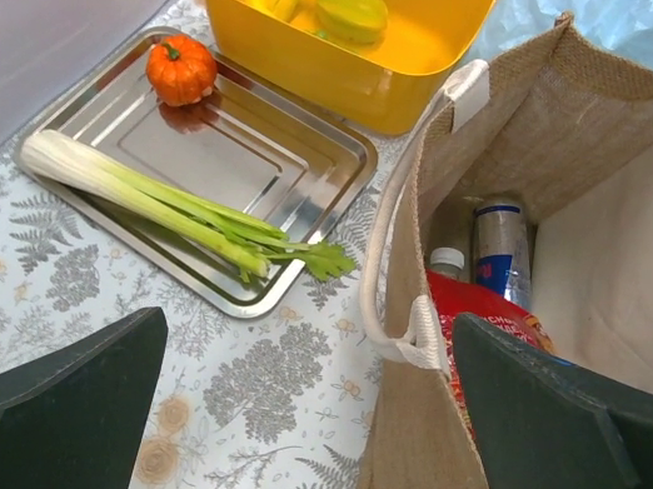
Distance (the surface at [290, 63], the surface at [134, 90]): 0.200 m
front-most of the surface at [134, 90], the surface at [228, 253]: the surface at [228, 253]
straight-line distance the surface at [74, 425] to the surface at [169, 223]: 0.411 m
